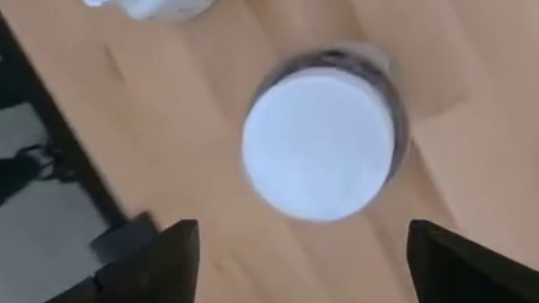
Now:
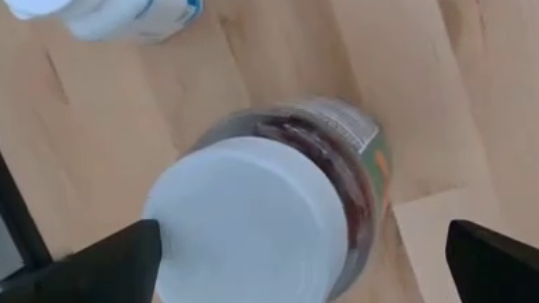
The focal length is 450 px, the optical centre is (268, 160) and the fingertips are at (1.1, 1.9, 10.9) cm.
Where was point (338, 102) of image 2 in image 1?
[355, 42]
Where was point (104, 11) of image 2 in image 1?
out of view
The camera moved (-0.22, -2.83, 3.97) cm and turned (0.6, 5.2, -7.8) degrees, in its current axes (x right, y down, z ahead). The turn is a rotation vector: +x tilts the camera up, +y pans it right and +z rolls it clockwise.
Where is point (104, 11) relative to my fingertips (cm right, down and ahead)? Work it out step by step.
Same point in image 1: out of view, so can't triangulate
Depth by eye ≈ 14.6 cm
Right of the camera = (x - centre x) · depth / focal length = (104 - 268) · 14.6 / 450 = -5.3 cm
Down from the camera = (y - centre y) · depth / focal length = (11 - 160) · 14.6 / 450 = -4.8 cm
Offset = (right, down, depth) - fingertips = (-5.3, -4.8, 14.6) - (1.1, 1.9, 10.9) = (-6.4, -6.7, 3.7) cm
Is that point where the fingertips would close? no
